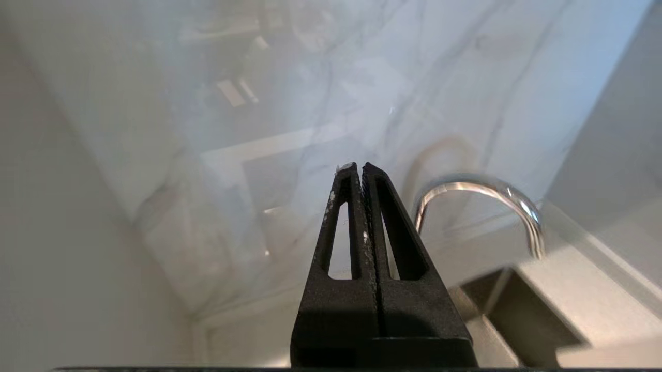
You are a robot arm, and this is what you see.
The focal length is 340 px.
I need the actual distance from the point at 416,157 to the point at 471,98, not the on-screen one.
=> ~13.2 centimetres
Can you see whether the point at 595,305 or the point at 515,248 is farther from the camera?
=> The point at 515,248 is more distant.
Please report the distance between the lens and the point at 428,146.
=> 59.3 centimetres from the camera.
